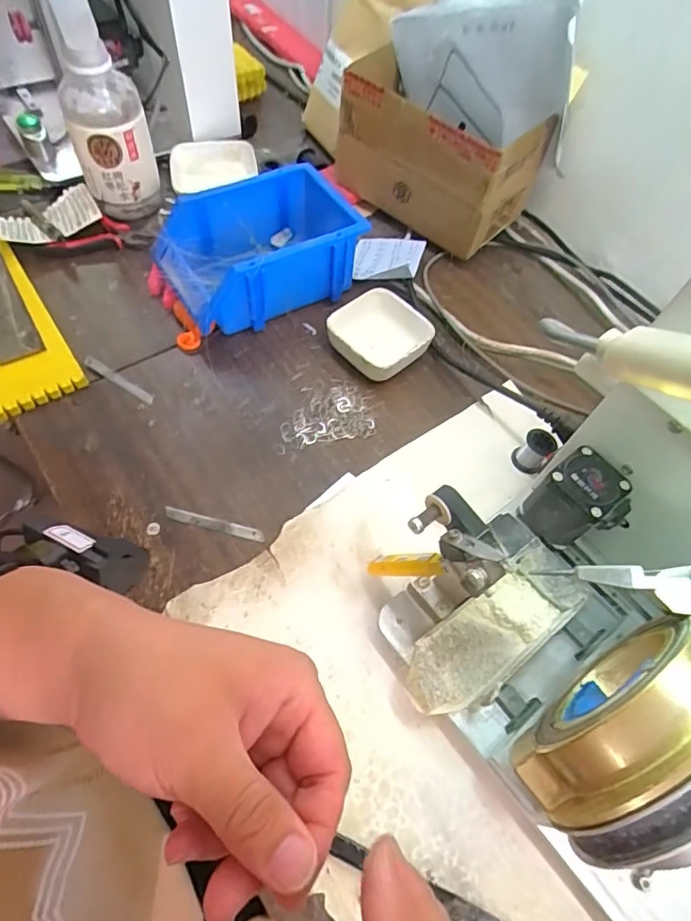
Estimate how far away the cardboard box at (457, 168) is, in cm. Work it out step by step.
Endpoints: (336, 149), (530, 193)
True size ≈ 22.4 cm
Size in the image = sqrt((530 - 336)^2 + (193 - 149)^2) = 199 px
Focal length ≈ 530 px
Depth = focal length * true size / size in the image = 530 * 22.4 / 199 = 59.7 cm
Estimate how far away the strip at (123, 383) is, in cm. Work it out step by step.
Endpoints: (84, 359), (153, 403)
True size ≈ 7.4 cm
Size in the image = sqrt((153 - 84)^2 + (403 - 359)^2) = 82 px
Depth = focal length * true size / size in the image = 530 * 7.4 / 82 = 47.8 cm
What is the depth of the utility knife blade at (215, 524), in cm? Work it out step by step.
Endpoints: (165, 512), (264, 538)
True size ≈ 8.2 cm
Size in the image = sqrt((264 - 165)^2 + (538 - 512)^2) = 102 px
Depth = focal length * true size / size in the image = 530 * 8.2 / 102 = 42.6 cm
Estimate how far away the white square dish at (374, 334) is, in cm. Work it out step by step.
Endpoints: (348, 302), (411, 364)
True size ≈ 8.6 cm
Size in the image = sqrt((411 - 348)^2 + (364 - 302)^2) = 88 px
Depth = focal length * true size / size in the image = 530 * 8.6 / 88 = 51.8 cm
